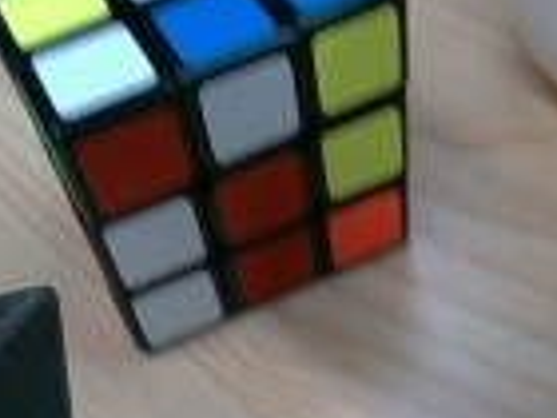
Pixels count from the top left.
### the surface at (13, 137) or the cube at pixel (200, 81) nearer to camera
The cube at pixel (200, 81).

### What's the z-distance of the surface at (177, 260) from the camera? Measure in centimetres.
14 centimetres.

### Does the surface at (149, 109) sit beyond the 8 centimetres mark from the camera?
Yes.

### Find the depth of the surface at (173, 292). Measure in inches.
6 inches.

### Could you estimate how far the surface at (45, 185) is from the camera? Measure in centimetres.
19 centimetres.

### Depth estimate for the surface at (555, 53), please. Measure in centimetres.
17 centimetres.

